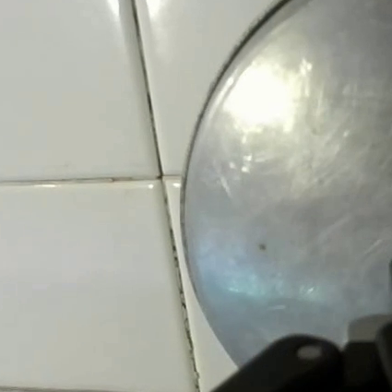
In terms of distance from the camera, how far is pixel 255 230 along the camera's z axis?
7.12 inches

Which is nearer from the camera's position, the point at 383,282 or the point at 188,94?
the point at 383,282

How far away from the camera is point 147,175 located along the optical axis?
26.7 cm

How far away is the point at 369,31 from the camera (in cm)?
15.4

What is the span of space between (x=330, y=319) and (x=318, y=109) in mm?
59

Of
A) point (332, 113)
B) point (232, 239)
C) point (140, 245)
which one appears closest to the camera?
point (332, 113)

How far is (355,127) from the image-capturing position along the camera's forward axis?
0.163 m

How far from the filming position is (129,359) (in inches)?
11.71

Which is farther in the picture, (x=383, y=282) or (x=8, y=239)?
(x=8, y=239)

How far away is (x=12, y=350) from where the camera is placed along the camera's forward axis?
31.1 centimetres

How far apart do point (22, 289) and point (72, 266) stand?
0.084 feet

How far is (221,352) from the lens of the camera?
28.4 cm

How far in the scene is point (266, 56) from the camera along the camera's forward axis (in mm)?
164

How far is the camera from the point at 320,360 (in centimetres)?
11.4

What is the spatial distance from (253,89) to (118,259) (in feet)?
0.436

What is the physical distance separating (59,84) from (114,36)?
28 millimetres

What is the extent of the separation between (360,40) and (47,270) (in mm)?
181

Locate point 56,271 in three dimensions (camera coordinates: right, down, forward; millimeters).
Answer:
(-54, 31, 292)

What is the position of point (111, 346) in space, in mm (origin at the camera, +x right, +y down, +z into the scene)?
(-34, 63, 298)

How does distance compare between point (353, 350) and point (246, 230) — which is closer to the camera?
point (353, 350)

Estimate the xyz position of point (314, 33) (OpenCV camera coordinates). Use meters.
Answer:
(0.027, -0.038, 0.158)

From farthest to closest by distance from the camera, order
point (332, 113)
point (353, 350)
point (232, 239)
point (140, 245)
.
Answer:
1. point (140, 245)
2. point (232, 239)
3. point (332, 113)
4. point (353, 350)

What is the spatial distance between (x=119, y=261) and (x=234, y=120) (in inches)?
4.94
